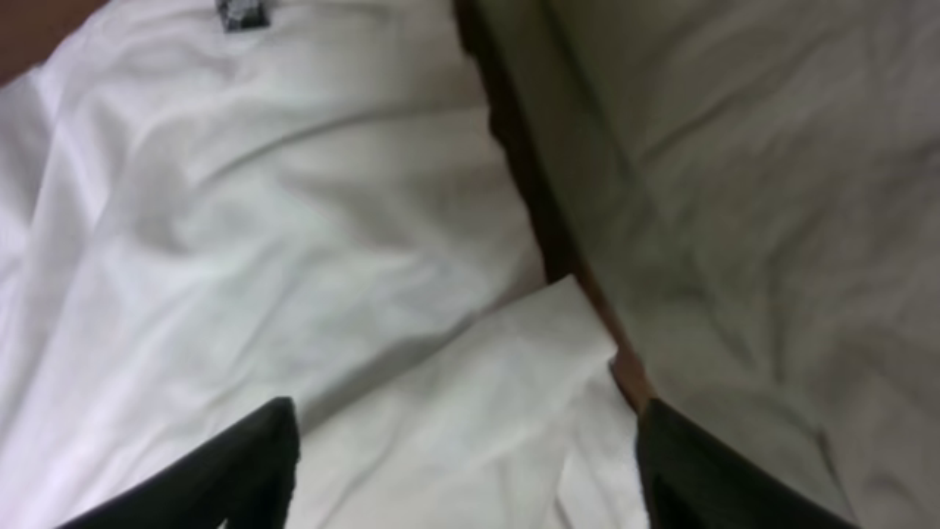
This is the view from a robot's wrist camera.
Question: What do the fingertips have to move, sideways, up/down and forward/back, to reach the hem @ (735, 175) in cm? Answer in a sentence.
Answer: The move that takes the tool tip to the hem @ (735, 175), in its own frame, is 9.0 centimeters right, 3.2 centimeters up and 8.5 centimeters forward.

